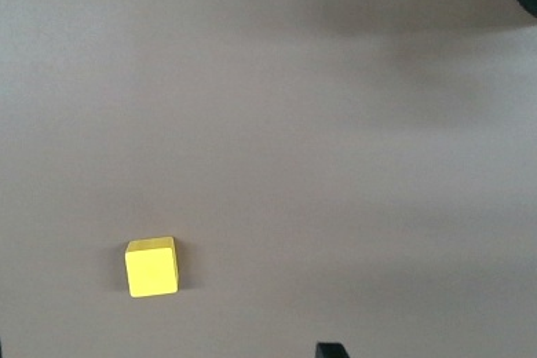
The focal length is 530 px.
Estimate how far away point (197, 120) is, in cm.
58.5
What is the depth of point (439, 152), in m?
0.584
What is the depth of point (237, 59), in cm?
57.6
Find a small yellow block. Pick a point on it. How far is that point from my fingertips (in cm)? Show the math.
Where the fingertips would meet: pixel (163, 355), depth: about 16.4 cm
Small yellow block: pixel (150, 259), depth: about 55.3 cm
Forward = object depth - fingertip depth = 55.3 - 16.4 = 38.9 cm
Right of the fingertips: about -3.9 cm
Down from the fingertips: about 4.1 cm
Straight-line distance = sqrt(forward^2 + right^2 + down^2) = sqrt(38.9^2 + (-3.9)^2 + 4.1^2) = 39.3 cm
